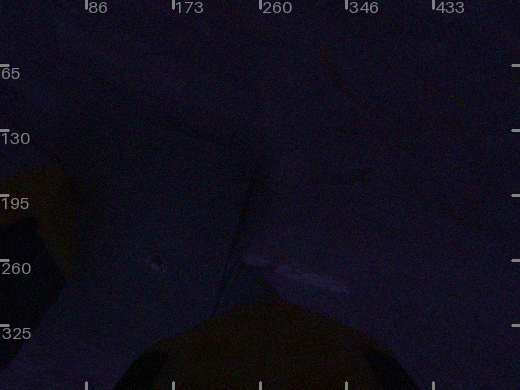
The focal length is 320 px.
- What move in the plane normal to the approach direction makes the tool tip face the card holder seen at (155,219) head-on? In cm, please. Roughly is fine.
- 4 cm left and 1 cm up
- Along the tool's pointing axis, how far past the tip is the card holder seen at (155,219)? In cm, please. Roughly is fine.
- 4 cm
